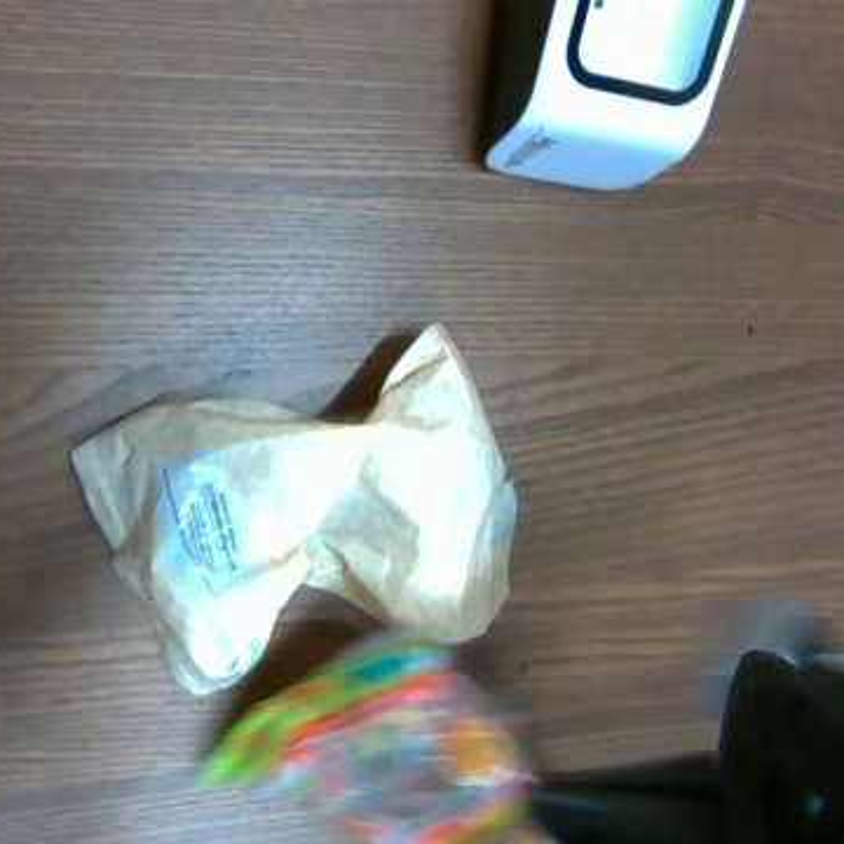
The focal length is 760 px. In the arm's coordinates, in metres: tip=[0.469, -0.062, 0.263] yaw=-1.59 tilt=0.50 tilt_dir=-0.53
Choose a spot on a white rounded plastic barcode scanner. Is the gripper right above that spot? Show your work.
White rounded plastic barcode scanner: pixel (613, 62)
Going straight down, the gripper lands at: (166, 489)
Gap right in the image ≈ 0.185 m
Gap up in the image ≈ 0.187 m
Image right, in the arm's axes = (cos(yaw), sin(yaw)) = (cos(-1.59), sin(-1.59)) = (-0.019, -1.000)
Image up, in the arm's axes = (-sin(yaw), cos(yaw)) = (1.000, -0.019)
Move = gap right × image right + gap up × image up = 0.185 × (-0.019, -1.000) + 0.187 × (1.000, -0.019) = (0.183, -0.189) m
Target = tip + move = (0.469, -0.062) + (0.183, -0.189) = (0.652, -0.251) m
Distance to move = √(0.183² + (-0.189)²) = 0.263 m
Lined up (within 0.02 m)? 0.263 ≥ 0.02, so no
